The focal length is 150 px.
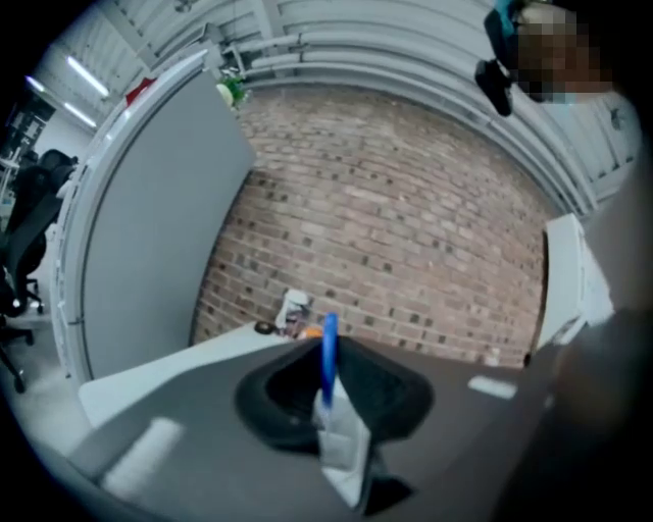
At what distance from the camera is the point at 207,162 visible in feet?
1.35

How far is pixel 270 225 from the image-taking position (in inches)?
26.04

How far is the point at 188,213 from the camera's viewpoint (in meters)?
0.42

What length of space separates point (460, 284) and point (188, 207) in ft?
3.79

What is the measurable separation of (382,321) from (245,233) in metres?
0.72

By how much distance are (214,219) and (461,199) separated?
1.20 metres

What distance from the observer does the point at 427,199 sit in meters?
0.64

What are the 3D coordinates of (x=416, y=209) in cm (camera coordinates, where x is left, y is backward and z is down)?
(-41.3, -63.6, -24.2)

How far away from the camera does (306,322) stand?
0.60 meters

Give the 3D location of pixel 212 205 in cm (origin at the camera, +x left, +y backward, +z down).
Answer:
(46.6, -52.0, -22.9)

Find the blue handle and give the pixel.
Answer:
(329,356)

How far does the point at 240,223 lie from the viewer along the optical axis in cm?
67.2

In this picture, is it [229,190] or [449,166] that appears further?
[449,166]

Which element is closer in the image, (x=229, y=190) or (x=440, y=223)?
(x=229, y=190)

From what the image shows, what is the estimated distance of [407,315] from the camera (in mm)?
581

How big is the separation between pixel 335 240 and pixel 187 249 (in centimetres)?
59.0

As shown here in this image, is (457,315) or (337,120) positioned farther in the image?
(337,120)

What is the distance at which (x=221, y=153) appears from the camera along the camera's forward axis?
0.45 m
